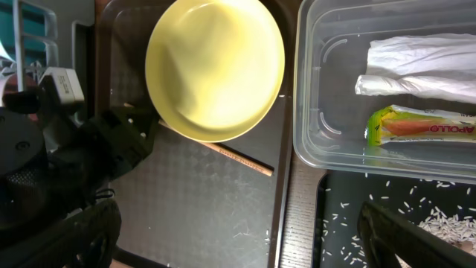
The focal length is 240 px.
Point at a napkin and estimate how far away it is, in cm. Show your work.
Pixel: (424, 67)
Edges: (415, 95), (419, 36)
Size in pixels = sqrt((419 - 415)**2 + (95 - 36)**2) = 59 px
Physical size ~ 5.4 cm
Depth = focal length * physical size / size in pixels = 240 * 5.4 / 59 = 22.0 cm
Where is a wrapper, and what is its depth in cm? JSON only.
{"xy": [424, 127], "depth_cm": 22.1}
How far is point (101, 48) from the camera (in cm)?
36.8
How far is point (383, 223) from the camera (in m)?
0.075
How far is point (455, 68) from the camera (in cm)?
21.2
